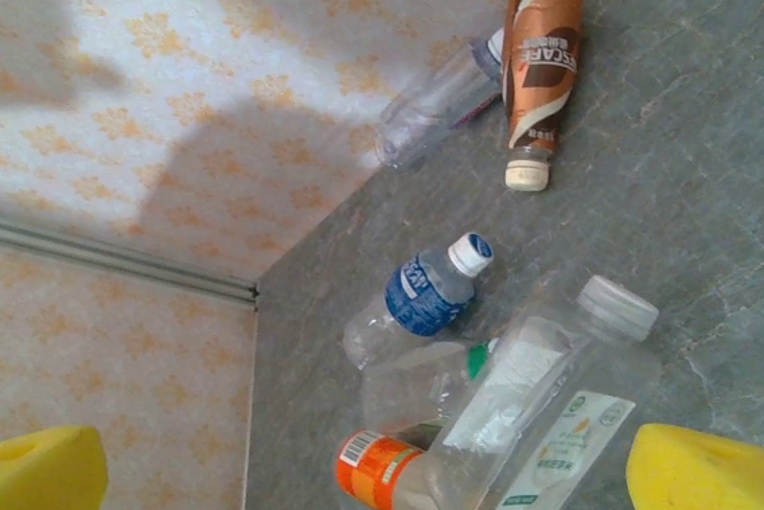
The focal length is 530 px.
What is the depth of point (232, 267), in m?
0.886
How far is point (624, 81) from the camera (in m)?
0.386
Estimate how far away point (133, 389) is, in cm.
77.2
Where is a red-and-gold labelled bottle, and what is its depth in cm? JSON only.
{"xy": [545, 3], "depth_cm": 39.6}
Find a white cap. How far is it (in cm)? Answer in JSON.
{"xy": [471, 255], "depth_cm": 41.0}
